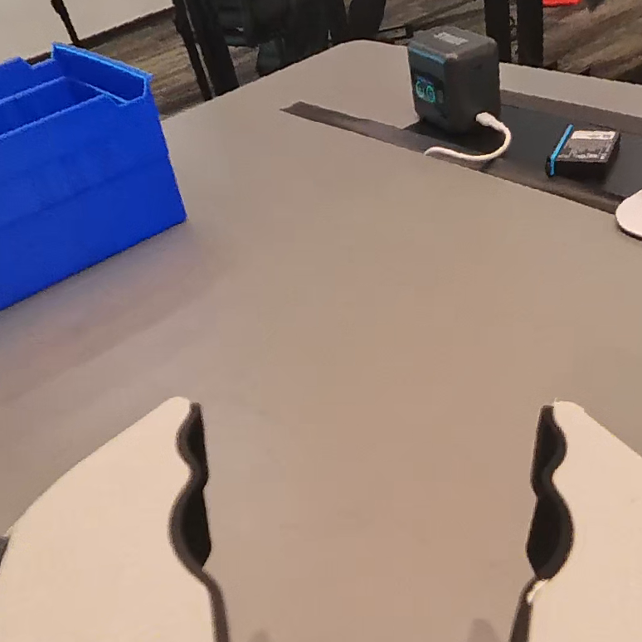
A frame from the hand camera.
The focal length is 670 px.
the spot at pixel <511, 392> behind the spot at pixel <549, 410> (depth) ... 8 inches
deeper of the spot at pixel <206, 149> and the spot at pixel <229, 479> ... the spot at pixel <206, 149>
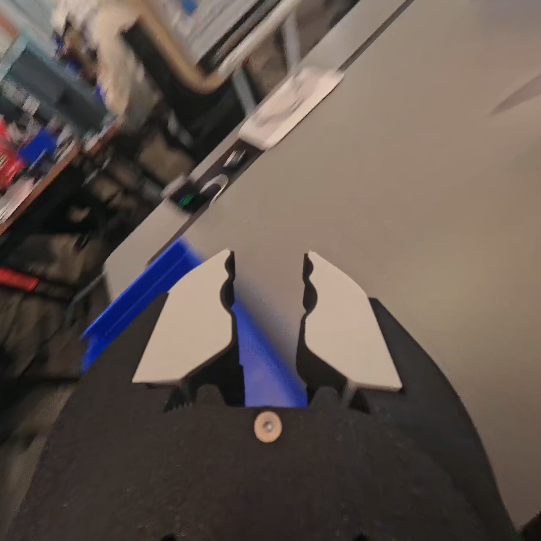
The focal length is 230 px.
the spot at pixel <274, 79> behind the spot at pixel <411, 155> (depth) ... 74 inches
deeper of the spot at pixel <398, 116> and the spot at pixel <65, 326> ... the spot at pixel <65, 326>
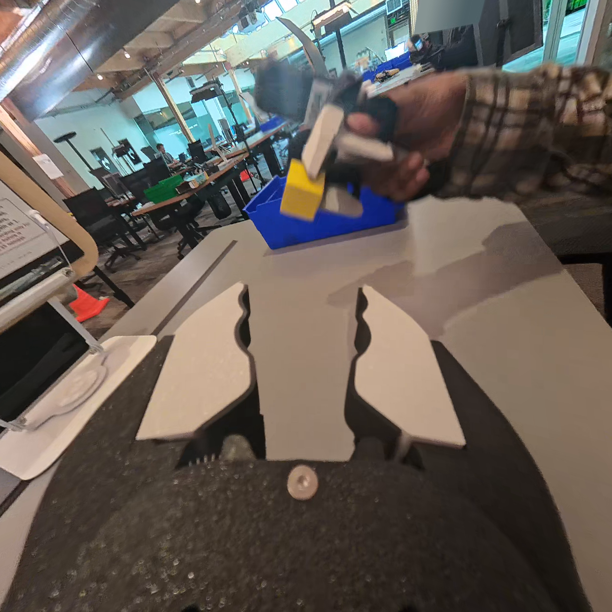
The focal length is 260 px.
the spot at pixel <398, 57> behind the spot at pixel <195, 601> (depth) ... 76 inches
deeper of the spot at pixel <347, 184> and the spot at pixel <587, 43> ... the spot at pixel <587, 43>
